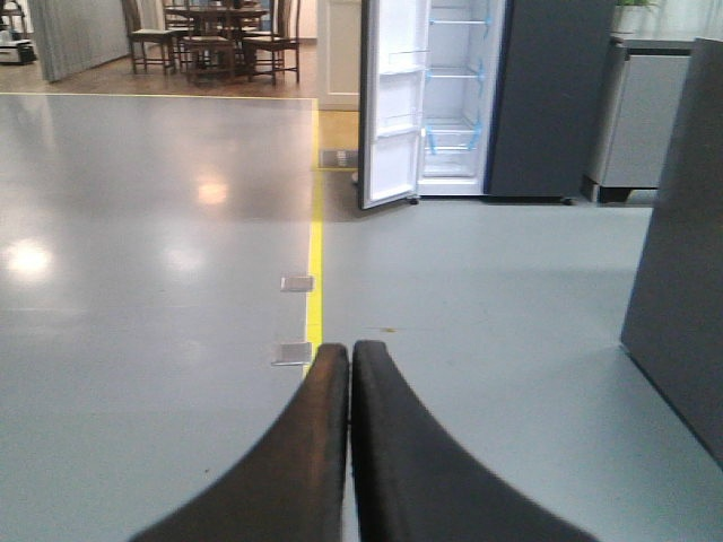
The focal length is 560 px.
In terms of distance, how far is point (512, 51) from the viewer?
2577mm

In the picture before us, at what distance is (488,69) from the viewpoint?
2.73 meters

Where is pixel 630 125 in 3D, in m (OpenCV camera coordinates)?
(1.396, -0.595, 2.770)

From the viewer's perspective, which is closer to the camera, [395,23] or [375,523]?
[375,523]

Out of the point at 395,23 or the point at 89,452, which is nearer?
the point at 89,452

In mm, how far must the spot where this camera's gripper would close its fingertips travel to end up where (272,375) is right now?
1499

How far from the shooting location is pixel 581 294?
2027mm

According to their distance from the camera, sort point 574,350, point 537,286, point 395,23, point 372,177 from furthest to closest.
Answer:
point 372,177 > point 395,23 > point 537,286 > point 574,350

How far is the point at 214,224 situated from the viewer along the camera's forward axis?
8.428ft

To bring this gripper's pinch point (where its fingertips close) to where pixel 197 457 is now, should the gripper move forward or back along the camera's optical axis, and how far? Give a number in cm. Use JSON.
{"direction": "forward", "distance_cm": 117.2}

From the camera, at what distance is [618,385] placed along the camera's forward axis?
5.089 ft

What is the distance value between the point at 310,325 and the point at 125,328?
0.58 m

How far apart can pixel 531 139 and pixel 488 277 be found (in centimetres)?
97.0

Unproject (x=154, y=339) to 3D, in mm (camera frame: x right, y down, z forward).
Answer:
(-597, 287, 1729)

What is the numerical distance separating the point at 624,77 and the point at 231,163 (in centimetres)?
220.8

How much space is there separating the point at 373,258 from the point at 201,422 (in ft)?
3.49

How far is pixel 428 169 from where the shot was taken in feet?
9.63

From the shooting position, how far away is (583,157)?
280.1 cm

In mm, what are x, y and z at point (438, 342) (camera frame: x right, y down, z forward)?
(281, 298, 1724)

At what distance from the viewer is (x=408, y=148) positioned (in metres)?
2.70

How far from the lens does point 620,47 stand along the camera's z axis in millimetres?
2646

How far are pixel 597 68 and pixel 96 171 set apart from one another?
2742mm

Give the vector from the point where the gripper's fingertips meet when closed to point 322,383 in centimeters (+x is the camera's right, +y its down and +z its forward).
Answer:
(-0.5, -0.6, -2.3)

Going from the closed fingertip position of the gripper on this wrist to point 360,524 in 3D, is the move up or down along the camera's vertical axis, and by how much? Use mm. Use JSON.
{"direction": "down", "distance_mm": 21}

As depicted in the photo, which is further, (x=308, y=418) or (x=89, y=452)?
(x=89, y=452)

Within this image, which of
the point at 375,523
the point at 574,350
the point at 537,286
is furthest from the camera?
the point at 537,286

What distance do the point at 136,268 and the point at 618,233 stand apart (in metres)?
2.09
